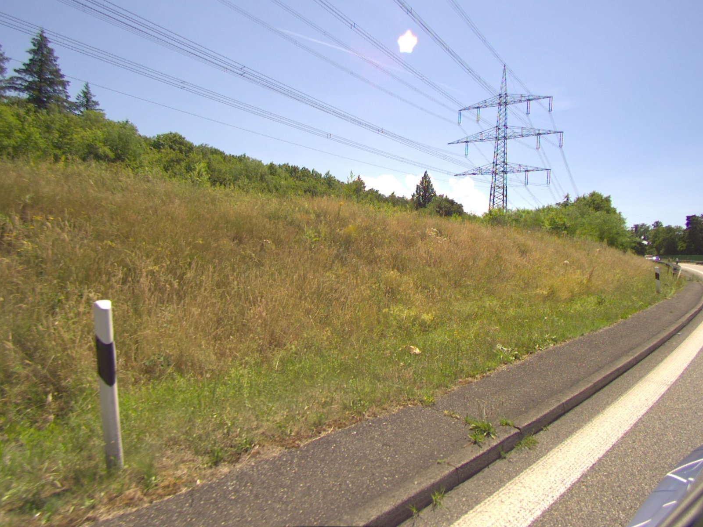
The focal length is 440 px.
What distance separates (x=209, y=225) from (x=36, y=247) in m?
2.86

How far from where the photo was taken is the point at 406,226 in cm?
1279

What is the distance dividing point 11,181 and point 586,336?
974 centimetres

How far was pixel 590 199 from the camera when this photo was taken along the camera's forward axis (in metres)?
71.8

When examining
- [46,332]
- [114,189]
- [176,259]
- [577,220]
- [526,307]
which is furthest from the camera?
[577,220]

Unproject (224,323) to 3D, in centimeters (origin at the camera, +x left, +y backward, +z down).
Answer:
(177, -601, 81)

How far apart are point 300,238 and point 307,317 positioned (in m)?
2.93

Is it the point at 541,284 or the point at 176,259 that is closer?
the point at 176,259

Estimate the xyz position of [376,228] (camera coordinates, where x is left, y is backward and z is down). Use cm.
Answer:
(-63, -1110, -87)

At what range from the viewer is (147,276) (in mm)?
6082

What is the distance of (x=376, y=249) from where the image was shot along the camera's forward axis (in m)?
10.3

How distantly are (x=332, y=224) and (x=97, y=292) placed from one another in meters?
5.81

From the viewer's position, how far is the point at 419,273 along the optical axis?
1065cm

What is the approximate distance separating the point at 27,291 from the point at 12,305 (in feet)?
0.69

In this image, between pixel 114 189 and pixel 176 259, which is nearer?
pixel 176 259

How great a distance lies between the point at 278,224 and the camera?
920 cm

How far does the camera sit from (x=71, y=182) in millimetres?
7362

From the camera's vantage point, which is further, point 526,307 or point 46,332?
point 526,307

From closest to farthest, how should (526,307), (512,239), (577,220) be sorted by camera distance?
(526,307) < (512,239) < (577,220)

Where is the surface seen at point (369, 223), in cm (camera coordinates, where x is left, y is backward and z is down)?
(-47, -1171, -104)

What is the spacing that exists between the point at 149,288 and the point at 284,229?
362cm

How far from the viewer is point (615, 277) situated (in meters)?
19.8

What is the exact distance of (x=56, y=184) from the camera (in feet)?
23.0
